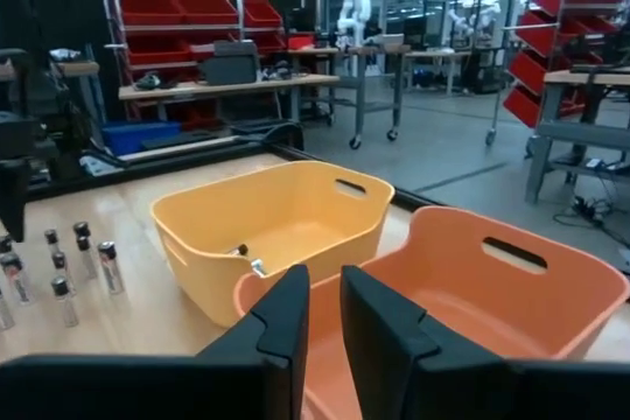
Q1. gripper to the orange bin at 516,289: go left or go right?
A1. Right, as far as I can tell.

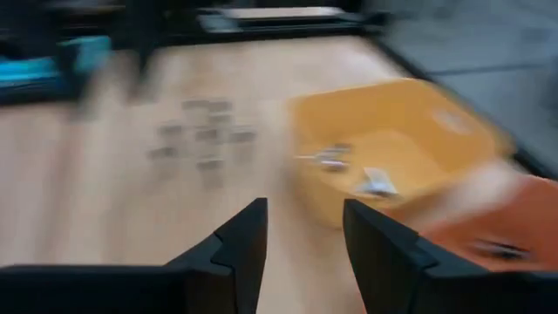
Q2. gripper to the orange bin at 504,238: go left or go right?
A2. Right, as far as I can tell.

